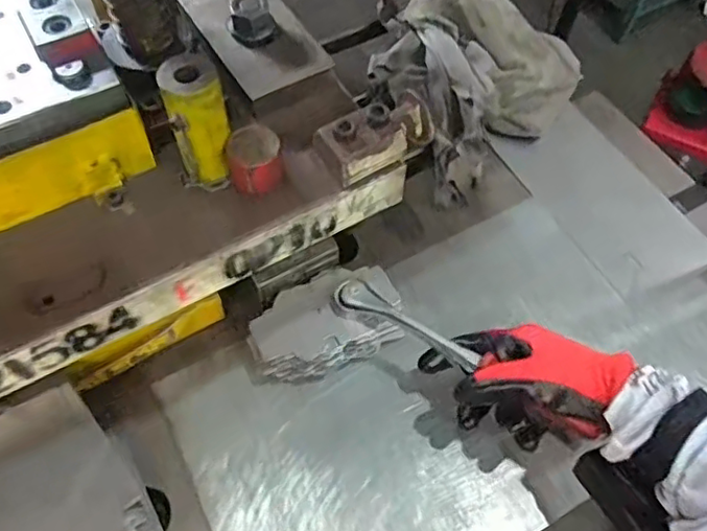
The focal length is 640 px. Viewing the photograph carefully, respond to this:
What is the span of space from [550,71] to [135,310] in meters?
0.523

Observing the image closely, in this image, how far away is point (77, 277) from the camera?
0.462m

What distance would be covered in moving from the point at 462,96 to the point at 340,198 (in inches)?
9.87

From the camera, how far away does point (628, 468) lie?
416 millimetres

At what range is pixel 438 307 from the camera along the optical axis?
0.598 meters

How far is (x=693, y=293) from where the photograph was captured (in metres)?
0.613

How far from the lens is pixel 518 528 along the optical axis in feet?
1.633

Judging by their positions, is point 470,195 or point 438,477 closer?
point 438,477

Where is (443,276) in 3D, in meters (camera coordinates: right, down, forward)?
(0.087, 0.011, 0.611)

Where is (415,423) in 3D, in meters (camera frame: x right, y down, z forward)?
(0.052, 0.133, 0.535)

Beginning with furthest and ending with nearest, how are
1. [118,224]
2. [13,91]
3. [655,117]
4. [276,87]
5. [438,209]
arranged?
[655,117] → [438,209] → [276,87] → [118,224] → [13,91]

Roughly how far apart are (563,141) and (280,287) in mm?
373

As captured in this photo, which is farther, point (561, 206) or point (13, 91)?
point (561, 206)

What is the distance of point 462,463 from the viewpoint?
1.710 ft

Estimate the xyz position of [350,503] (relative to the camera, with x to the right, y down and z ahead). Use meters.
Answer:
(-0.002, 0.189, 0.506)

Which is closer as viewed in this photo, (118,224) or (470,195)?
(118,224)

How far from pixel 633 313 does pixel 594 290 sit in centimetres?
4.0

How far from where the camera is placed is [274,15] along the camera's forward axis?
0.558 meters

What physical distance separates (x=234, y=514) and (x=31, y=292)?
0.227 meters

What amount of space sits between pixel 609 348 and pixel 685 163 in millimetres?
677

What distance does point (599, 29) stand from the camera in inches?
97.27

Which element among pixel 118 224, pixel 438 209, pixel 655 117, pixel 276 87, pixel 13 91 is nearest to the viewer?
pixel 13 91

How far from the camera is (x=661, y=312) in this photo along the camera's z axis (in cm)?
60.0
